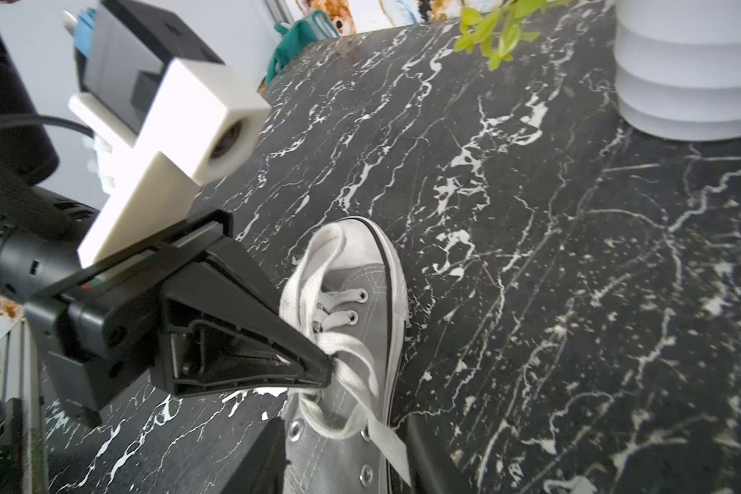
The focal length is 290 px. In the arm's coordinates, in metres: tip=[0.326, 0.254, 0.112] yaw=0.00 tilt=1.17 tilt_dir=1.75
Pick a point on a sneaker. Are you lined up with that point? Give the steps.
Sneaker: at (343, 298)
Going straight down, the gripper lands at: (426, 469)
Gap right in the picture ~ -0.031 m
Gap up in the picture ~ 0.083 m
Picture right, in the arm's axes = (cos(yaw), sin(yaw)) = (cos(0.00), sin(0.00)) = (1.000, 0.000)
Picture up, in the arm's axes = (-sin(yaw), cos(yaw)) = (0.000, 1.000)
Move = gap right * picture right + gap up * picture up = -0.031 * (1.000, 0.000) + 0.083 * (0.000, 1.000) = (-0.031, 0.083) m
Goal = tip + move = (0.326, 0.254) + (-0.031, 0.083) = (0.295, 0.337) m
Length of the move = sqrt((-0.031)**2 + 0.083**2) = 0.089 m
Lined up (within 0.02 m)? 0.089 >= 0.02, so no
